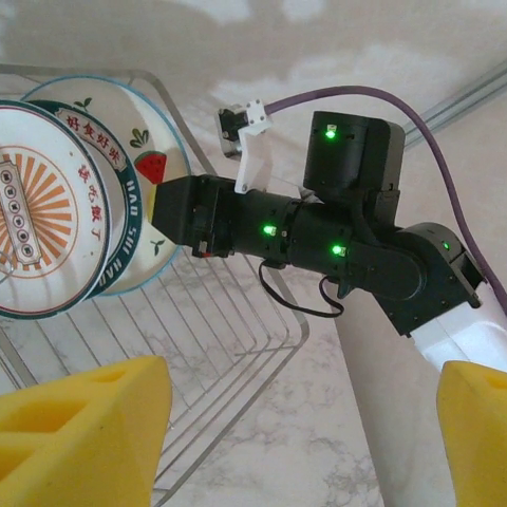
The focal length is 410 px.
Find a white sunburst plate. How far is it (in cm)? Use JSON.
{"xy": [41, 217], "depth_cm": 34.7}
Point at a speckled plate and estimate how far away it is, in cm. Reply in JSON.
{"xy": [135, 120], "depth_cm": 37.8}
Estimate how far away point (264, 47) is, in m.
0.553
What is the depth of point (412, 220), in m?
0.804
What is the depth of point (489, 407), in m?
0.070
